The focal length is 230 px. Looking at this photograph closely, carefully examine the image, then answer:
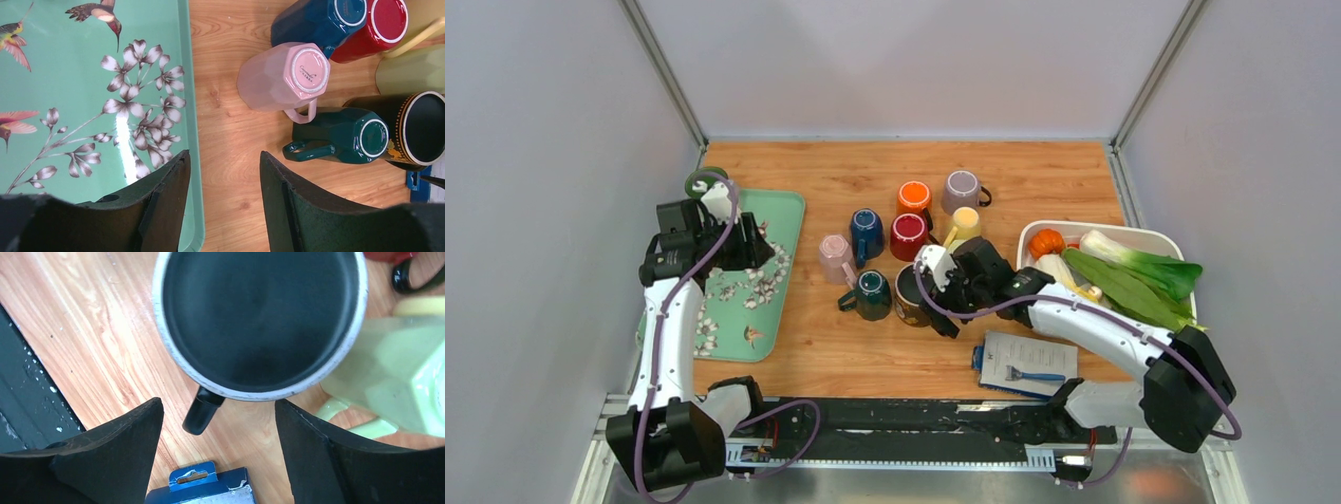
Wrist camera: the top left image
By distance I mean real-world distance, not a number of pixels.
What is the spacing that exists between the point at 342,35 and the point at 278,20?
0.100 m

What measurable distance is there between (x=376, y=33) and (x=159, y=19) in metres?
0.290

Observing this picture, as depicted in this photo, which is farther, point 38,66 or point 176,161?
point 38,66

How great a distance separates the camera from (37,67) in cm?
25.3

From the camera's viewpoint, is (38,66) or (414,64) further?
(414,64)

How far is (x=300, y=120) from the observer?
13.21 inches

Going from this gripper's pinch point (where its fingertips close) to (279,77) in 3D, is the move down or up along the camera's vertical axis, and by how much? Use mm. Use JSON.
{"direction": "up", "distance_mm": 71}

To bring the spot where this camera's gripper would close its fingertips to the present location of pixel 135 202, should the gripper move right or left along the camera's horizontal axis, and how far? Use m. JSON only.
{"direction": "left", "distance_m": 0.025}

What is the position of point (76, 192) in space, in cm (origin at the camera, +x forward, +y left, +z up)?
(27.1, 18.1, -7.7)

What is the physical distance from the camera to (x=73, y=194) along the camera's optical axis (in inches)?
10.62

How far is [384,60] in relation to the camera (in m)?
0.412

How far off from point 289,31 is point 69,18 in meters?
0.272

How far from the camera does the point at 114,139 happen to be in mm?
281

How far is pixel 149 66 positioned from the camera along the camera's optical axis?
0.291 meters

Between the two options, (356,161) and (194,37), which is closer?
(356,161)

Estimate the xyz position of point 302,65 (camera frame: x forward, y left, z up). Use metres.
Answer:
(0.242, -0.080, 0.067)

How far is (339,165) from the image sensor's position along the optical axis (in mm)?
401

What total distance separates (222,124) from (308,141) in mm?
127

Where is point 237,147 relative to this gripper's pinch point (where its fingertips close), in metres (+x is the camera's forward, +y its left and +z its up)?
(0.190, -0.018, -0.011)

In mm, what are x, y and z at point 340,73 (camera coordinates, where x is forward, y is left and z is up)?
(393, -199, 96)

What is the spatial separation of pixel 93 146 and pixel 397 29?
1.429 feet

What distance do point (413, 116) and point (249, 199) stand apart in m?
0.253

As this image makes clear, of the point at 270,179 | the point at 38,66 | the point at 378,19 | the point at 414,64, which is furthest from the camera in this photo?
the point at 414,64

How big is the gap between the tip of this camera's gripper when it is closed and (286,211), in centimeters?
7.2

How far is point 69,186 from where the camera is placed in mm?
268

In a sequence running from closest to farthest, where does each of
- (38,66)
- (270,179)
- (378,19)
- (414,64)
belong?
(270,179), (38,66), (378,19), (414,64)

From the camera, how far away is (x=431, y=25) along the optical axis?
1.127ft
